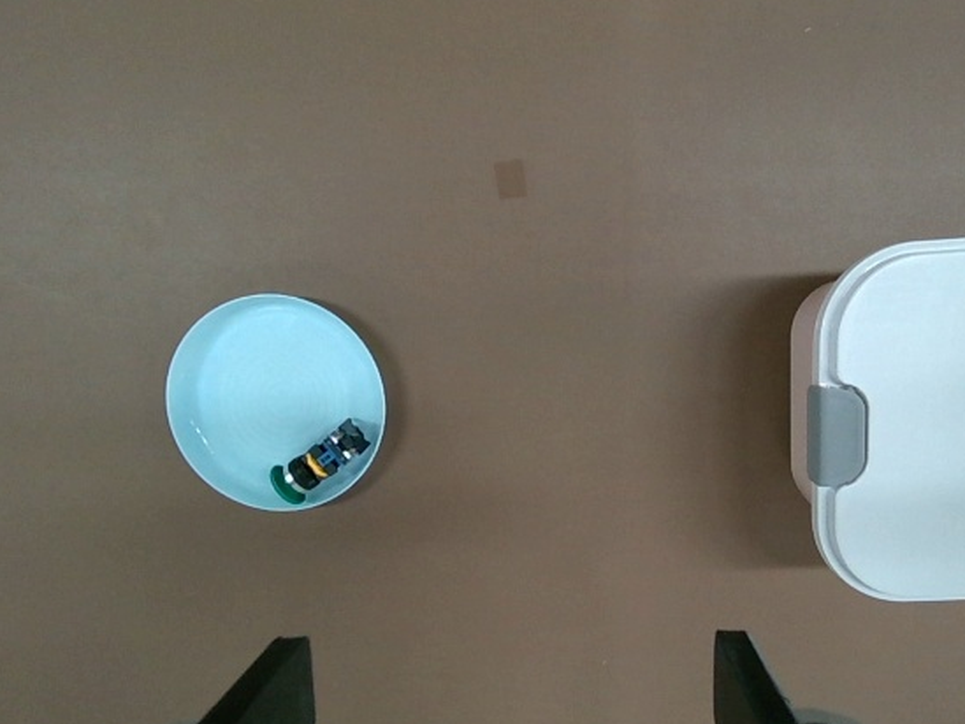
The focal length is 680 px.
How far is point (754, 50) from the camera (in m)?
0.542
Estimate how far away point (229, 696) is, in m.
0.122
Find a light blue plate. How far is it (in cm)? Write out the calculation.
Pixel: (268, 371)
Edges: (167, 403), (384, 403)
Size in the image = 384 - 167 = 217 px
Real size ≈ 18.3 cm
Depth = focal length * real size / size in the image = 680 * 18.3 / 217 = 57.3 cm
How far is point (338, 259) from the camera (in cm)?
56.9
